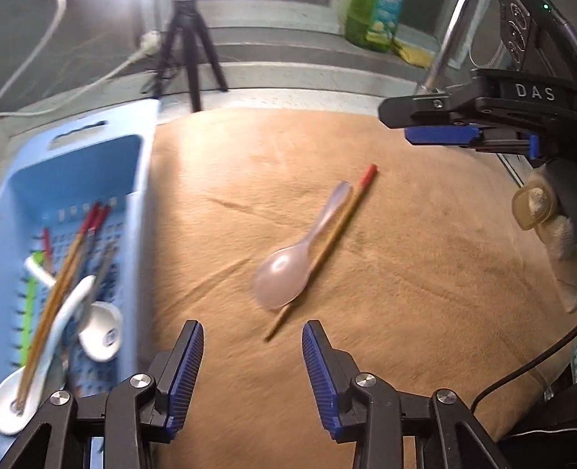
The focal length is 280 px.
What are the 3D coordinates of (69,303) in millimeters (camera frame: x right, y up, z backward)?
(-174, -53, -169)

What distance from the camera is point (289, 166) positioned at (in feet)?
0.907

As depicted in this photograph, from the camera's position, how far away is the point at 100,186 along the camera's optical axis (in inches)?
9.24

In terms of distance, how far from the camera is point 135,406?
2.23 inches

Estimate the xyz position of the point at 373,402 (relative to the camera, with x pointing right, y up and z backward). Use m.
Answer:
(0.026, -0.046, -0.066)

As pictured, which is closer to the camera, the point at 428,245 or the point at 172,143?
the point at 428,245

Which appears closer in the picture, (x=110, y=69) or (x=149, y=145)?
(x=149, y=145)

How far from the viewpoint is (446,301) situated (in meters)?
0.218

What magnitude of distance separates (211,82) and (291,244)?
35.0 centimetres

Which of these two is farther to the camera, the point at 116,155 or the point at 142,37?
the point at 142,37

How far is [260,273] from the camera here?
0.204 meters

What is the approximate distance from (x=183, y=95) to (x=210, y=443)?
0.475 m

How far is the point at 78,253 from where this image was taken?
0.657ft

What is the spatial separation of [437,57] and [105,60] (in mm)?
508

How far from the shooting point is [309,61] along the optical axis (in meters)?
0.432

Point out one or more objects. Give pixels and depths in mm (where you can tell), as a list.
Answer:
- blue slotted basket (8, 189)
- translucent pink spoon (291, 262): 207 mm
- tan cloth (395, 317): 204 mm
- tripod (190, 43): 296 mm
- green bottle (377, 2)

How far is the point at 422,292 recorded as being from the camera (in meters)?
0.221

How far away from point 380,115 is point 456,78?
0.630 meters
